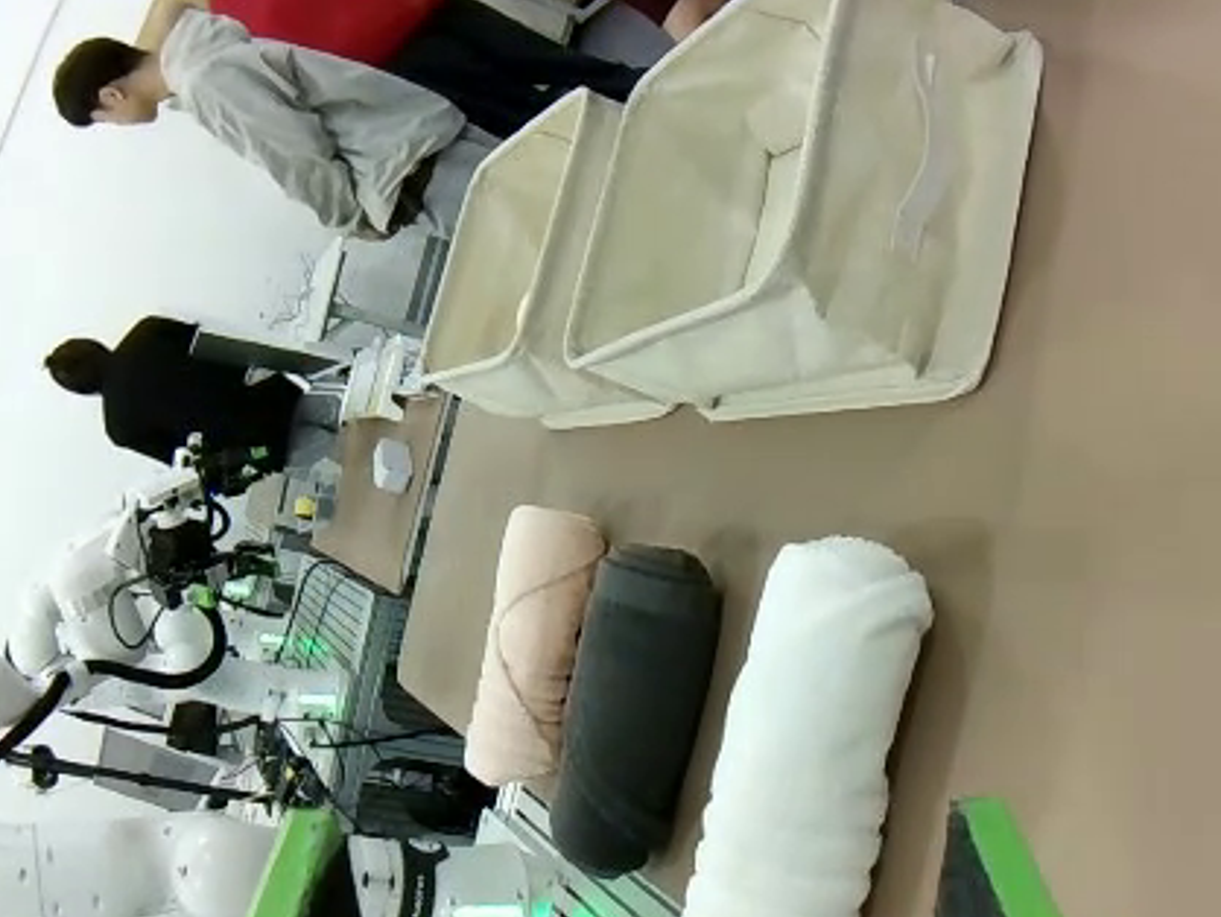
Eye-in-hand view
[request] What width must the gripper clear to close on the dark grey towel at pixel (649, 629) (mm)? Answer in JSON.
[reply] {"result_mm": 79}
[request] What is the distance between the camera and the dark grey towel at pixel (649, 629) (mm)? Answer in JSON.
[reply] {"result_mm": 632}
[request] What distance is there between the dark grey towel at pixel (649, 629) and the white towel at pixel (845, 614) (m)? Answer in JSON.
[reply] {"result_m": 0.185}
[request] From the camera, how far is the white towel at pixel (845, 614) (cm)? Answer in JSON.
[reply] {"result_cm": 47.2}
